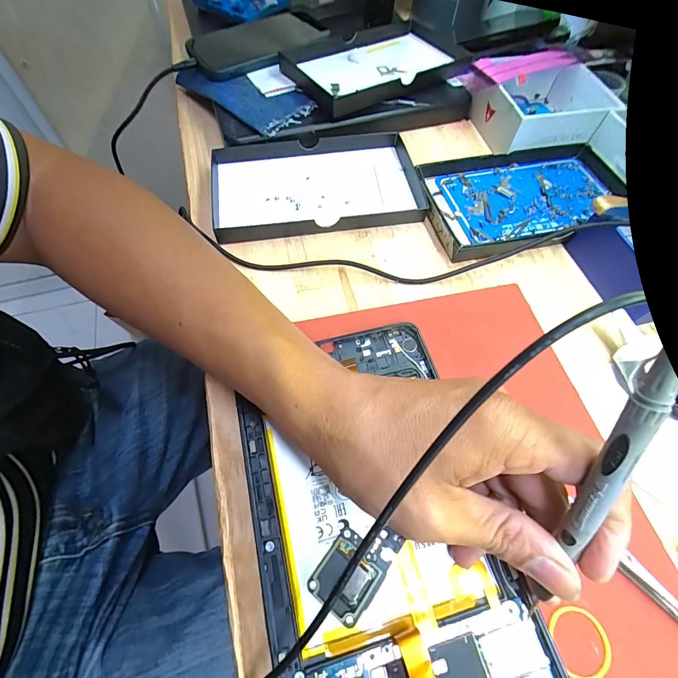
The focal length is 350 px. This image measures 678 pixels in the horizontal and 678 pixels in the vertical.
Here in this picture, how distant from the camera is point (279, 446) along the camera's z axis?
0.667ft

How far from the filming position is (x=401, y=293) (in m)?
0.276

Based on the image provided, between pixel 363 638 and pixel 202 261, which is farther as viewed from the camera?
pixel 202 261

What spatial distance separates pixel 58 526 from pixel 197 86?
45.0 cm

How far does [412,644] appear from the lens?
15.3cm

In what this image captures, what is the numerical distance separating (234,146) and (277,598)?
34.5 centimetres

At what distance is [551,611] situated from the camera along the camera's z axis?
17.0cm

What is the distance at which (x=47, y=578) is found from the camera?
11.53 inches

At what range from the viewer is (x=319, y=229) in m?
0.292

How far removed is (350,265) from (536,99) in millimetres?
310

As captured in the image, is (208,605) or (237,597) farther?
(208,605)

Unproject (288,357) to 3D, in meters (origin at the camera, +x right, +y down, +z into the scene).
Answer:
(-0.024, 0.009, 0.168)

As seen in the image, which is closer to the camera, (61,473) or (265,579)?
(265,579)

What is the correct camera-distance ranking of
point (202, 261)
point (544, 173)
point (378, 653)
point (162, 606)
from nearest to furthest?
point (378, 653)
point (202, 261)
point (162, 606)
point (544, 173)

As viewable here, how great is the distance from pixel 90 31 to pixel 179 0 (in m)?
0.279

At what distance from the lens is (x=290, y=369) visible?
0.165 meters

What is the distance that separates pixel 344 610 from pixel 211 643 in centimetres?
17.5

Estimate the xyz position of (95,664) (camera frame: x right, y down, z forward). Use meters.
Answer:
(-0.178, 0.238, 0.258)

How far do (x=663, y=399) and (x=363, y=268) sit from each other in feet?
0.653

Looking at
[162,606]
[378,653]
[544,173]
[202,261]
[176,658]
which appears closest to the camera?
[378,653]

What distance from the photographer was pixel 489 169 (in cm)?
32.4

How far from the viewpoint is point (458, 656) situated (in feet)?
0.522

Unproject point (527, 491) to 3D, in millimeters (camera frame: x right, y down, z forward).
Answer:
(81, 66, 152)
